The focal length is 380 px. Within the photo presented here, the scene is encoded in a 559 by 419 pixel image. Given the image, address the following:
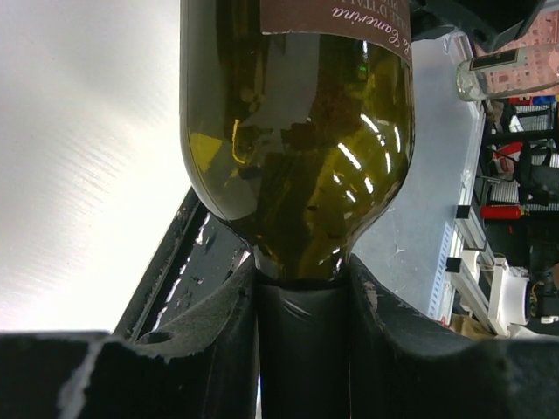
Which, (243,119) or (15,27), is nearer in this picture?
(243,119)

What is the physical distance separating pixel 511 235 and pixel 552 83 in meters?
3.937

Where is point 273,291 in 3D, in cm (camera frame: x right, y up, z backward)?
(-0.1, -2.3, -10.6)

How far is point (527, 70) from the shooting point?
0.687m

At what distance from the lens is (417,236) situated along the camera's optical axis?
1.888ft

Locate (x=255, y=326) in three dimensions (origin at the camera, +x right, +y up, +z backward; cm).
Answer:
(-0.6, -2.8, -9.0)

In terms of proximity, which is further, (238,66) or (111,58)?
(111,58)

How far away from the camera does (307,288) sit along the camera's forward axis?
10.7 cm

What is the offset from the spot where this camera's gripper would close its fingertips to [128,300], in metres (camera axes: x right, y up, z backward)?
(-0.106, -0.040, -0.100)

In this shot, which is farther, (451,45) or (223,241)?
(451,45)

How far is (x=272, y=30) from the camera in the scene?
0.090 m

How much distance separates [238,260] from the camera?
0.314m

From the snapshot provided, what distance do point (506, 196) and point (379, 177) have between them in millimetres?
4349

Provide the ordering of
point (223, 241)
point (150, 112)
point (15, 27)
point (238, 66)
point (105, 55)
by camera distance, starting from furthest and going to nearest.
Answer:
1. point (223, 241)
2. point (150, 112)
3. point (105, 55)
4. point (15, 27)
5. point (238, 66)

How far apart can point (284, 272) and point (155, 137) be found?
18.6 centimetres

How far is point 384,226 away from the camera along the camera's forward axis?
0.495m

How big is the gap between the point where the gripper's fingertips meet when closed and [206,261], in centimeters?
15.6

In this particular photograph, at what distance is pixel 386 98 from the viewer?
0.098 metres

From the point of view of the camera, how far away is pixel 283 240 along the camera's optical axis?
4.08 inches

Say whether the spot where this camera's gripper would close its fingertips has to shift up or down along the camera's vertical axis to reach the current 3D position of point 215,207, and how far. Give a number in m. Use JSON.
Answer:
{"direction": "up", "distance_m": 0.020}

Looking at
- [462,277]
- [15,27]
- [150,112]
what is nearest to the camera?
[15,27]

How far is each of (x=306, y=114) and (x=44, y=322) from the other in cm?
20.1

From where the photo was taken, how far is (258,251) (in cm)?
11.1

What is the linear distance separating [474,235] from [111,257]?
720 millimetres

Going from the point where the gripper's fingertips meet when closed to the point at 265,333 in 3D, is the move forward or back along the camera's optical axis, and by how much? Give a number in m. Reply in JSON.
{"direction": "back", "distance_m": 0.043}

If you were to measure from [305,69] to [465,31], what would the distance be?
0.119m

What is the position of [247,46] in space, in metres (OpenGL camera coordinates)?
(-0.008, 0.040, -0.092)
